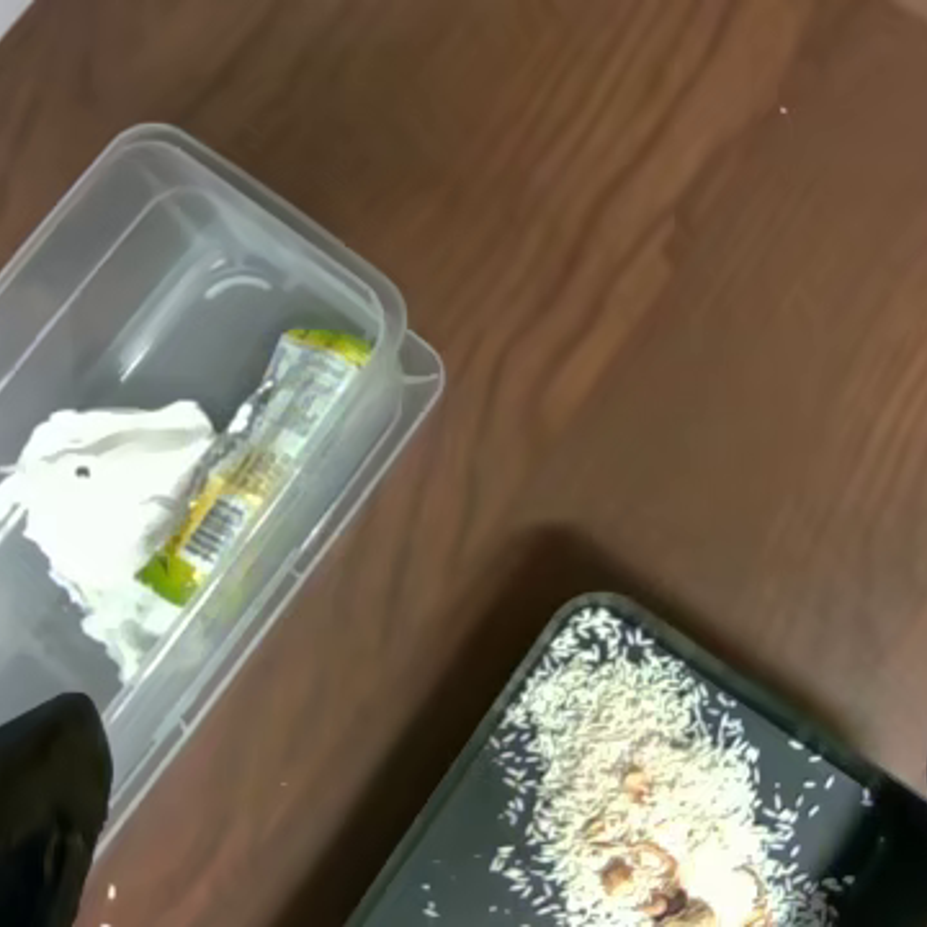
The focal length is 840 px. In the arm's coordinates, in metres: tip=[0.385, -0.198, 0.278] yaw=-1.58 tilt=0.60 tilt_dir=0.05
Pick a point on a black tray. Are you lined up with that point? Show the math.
Black tray: pixel (866, 838)
Spot straight below the gripper: (530, 645)
Offset right in the picture ≈ 0.147 m
Offset up in the picture ≈ -0.082 m
Picture right, in the arm's axes = (cos(yaw), sin(yaw)) = (cos(-1.58), sin(-1.58)) = (-0.009, -1.000)
Picture up, in the arm's axes = (-sin(yaw), cos(yaw)) = (1.000, -0.009)
Move = offset right × picture right + offset up × picture up = 0.147 × (-0.009, -1.000) + (-0.082) × (1.000, -0.009) = (-0.083, -0.146) m
New position = tip + move = (0.385, -0.198) + (-0.083, -0.146) = (0.302, -0.344) m
Length of the move = √((-0.083)² + (-0.146)²) = 0.168 m
Lined up (within 0.02 m)? 0.168 ≥ 0.02, so no
